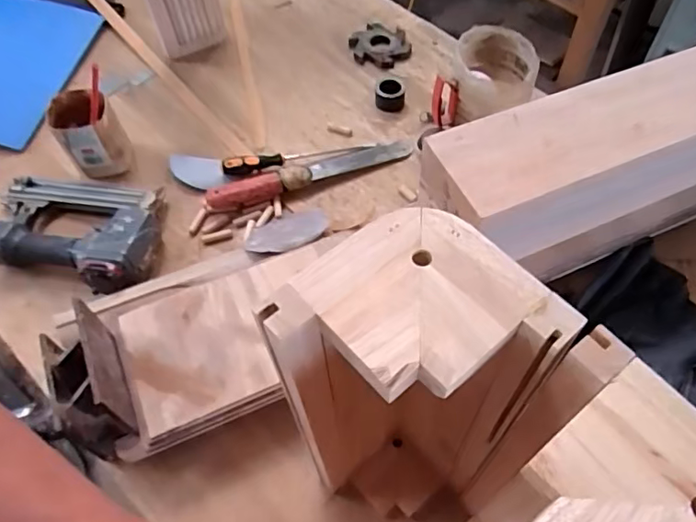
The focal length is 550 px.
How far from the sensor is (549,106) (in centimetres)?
61.0

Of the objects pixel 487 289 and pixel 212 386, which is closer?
pixel 487 289

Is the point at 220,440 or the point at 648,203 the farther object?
the point at 648,203

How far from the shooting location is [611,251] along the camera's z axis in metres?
0.663

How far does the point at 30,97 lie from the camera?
3.122 ft

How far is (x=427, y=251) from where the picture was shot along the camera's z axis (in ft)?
0.958

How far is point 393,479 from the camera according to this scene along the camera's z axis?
1.819 ft

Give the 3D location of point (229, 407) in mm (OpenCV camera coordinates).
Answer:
(-117, 148, 564)

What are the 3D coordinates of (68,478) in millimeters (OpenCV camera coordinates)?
(-161, 127, 334)

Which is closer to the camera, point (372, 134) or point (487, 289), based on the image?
point (487, 289)

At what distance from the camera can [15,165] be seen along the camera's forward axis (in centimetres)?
81.9

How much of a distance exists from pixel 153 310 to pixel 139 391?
3.67 inches

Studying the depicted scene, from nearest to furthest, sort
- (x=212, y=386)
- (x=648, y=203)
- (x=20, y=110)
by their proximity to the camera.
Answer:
(x=212, y=386)
(x=648, y=203)
(x=20, y=110)

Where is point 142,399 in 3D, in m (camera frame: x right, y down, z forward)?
(-0.203, 0.140, 0.572)

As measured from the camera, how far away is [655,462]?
225mm

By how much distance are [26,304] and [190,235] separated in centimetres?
20.6

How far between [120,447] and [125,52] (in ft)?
2.156

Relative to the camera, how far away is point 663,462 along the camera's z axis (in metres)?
0.225

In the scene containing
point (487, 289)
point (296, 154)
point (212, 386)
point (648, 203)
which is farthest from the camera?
point (296, 154)

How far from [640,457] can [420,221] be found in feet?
0.515

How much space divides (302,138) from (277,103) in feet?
0.321

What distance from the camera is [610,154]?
0.575 m

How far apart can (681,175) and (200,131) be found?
0.674m
